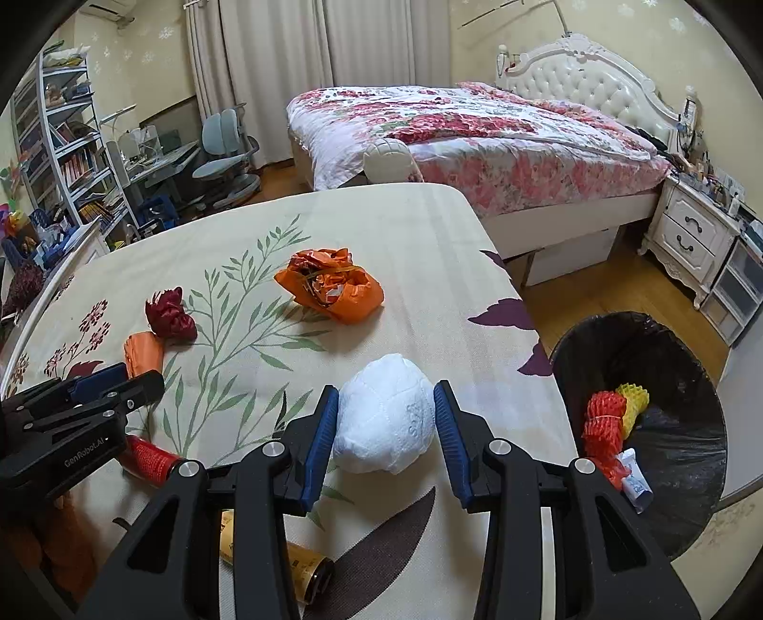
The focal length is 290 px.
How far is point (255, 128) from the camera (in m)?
2.04
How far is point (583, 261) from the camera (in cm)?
110.1
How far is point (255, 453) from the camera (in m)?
0.07
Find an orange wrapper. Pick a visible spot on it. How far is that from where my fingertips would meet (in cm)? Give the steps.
Where the fingertips would meet: at (387, 401), depth ≈ 12.9 cm
Orange wrapper: at (324, 281), depth ≈ 15.8 cm
Forward = object depth - fingertip depth = 15.8 - 12.9 = 2.9 cm
Right of the fingertips ≈ -3.4 cm
Down from the fingertips ≈ -5.8 cm
Total distance = sqrt(forward^2 + right^2 + down^2) = sqrt(2.9^2 + (-3.4)^2 + (-5.8)^2) = 7.3 cm
